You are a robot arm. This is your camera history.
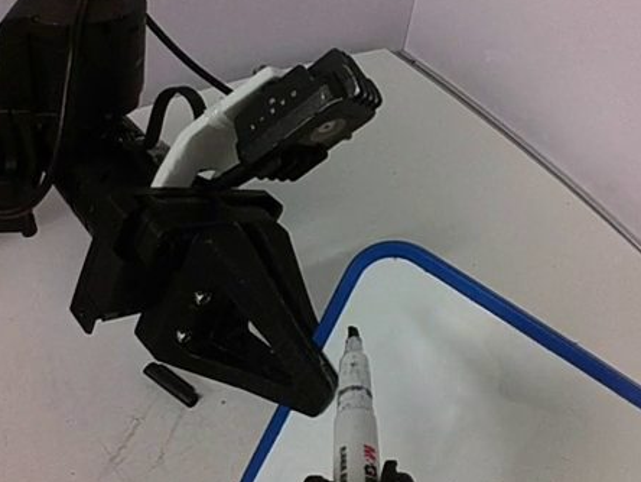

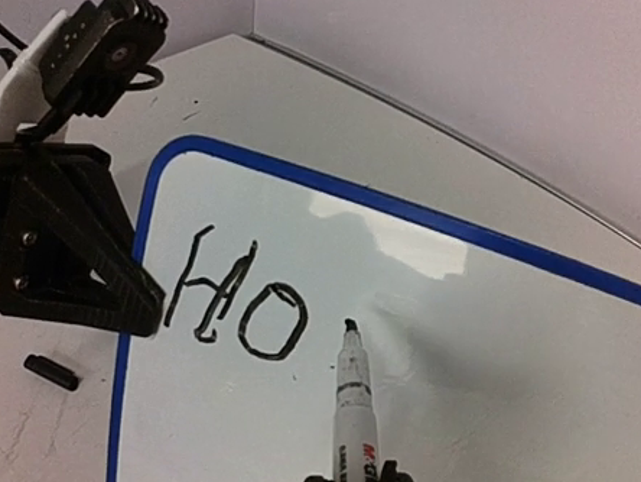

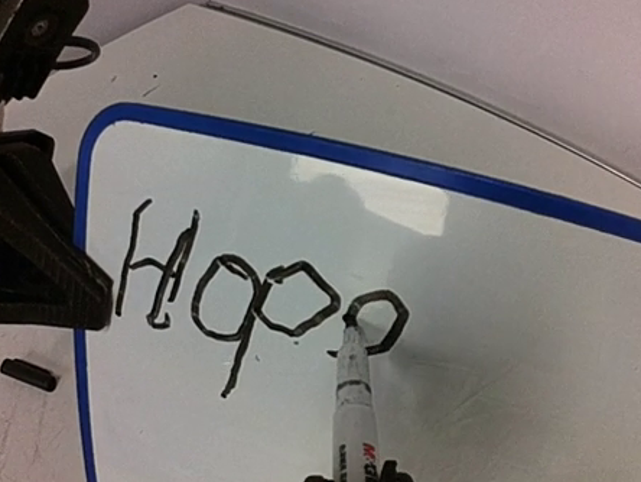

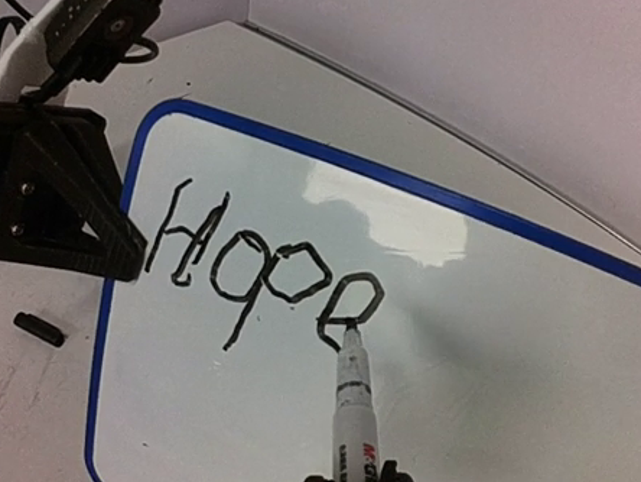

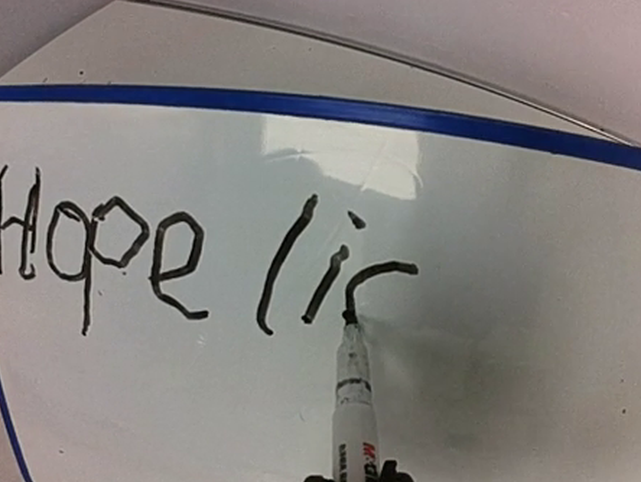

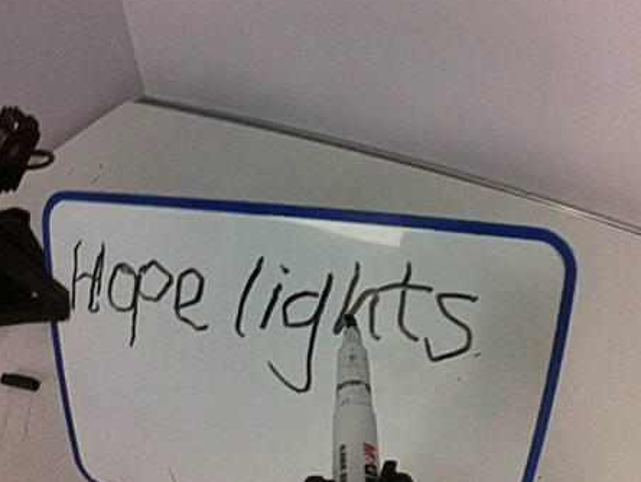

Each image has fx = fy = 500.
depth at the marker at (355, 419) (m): 0.104
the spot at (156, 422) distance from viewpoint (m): 0.286
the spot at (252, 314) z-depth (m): 0.258
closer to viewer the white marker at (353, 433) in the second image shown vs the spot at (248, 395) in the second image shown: white marker at (353, 433) in the second image shown
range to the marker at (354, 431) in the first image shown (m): 0.101
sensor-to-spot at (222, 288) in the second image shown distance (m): 0.180
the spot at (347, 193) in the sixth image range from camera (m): 0.582
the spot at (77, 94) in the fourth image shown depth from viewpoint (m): 0.540
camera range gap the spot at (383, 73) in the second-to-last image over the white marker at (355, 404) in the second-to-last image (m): 0.377
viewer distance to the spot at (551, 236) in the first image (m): 0.460
